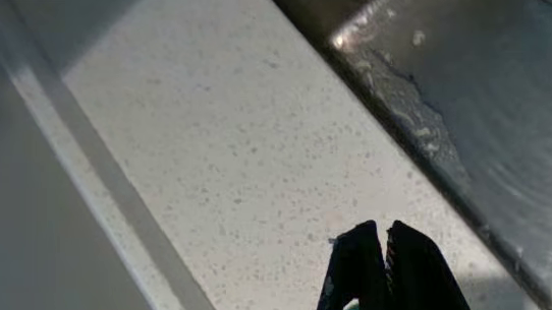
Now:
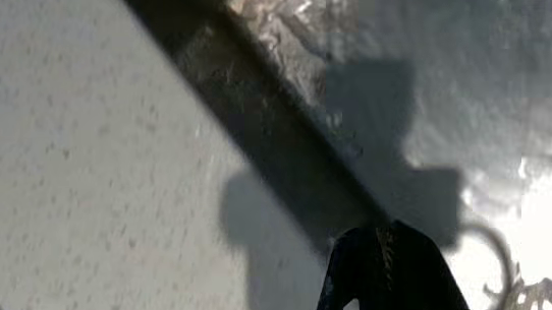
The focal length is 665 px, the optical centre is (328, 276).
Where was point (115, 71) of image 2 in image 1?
[249, 34]
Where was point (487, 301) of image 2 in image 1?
out of view
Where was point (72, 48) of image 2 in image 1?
[219, 21]
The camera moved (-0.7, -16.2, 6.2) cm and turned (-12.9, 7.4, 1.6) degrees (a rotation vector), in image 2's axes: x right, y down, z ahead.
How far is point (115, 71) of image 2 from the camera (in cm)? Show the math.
In image 1: (249, 34)
Lens distortion: small
Without the rotation = (249, 34) rotated by (12.9, -7.4, -1.6) degrees = (134, -160)
Shift in y = -160 − 71 = -231 px
Pixels from centre = -160 − 276 = -436 px
Depth = (focal length × move down − pixels from centre × move ahead) ÷ shift = (665 × (-16.2) − (-436) × 6.2) ÷ (-231) = (-10773 − (-2703.2)) ÷ (-231) = -8069.8 ÷ (-231) = 34.9 cm
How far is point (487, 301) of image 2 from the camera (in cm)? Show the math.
In image 1: out of view, so can't triangulate
Depth by eye ≈ 53.6 cm
